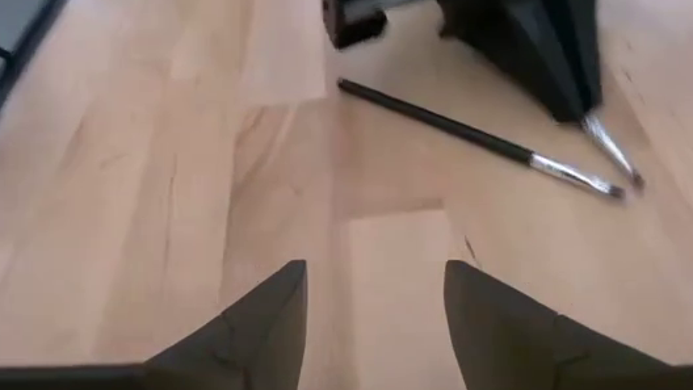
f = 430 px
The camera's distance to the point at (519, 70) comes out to 20.7 cm.
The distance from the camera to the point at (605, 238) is 16.0 cm.
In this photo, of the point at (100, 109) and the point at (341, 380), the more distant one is the point at (100, 109).
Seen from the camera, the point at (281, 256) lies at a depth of 17.0 cm.
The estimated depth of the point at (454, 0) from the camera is 20.3 cm.
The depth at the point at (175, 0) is 30.4 cm.
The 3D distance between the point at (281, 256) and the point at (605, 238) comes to 12.4 cm.
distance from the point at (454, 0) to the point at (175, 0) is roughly 20.7 cm
